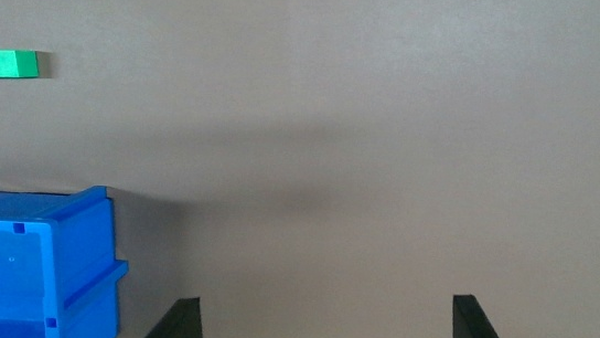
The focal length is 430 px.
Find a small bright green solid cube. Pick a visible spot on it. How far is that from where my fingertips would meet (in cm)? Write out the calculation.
Where the fingertips would meet: pixel (327, 304), depth ≈ 16.4 cm
Small bright green solid cube: pixel (18, 63), depth ≈ 55.7 cm
Forward = object depth − fingertip depth = 55.7 − 16.4 = 39.3 cm
Right of the fingertips ≈ -43.4 cm
Down from the fingertips ≈ -17.2 cm
Total distance = √(forward² + right² + down²) = √(39.3² + (-43.4)² + (-17.2)²) = 61.0 cm
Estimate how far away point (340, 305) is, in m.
0.64
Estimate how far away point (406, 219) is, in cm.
61.2
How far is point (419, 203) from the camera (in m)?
0.61
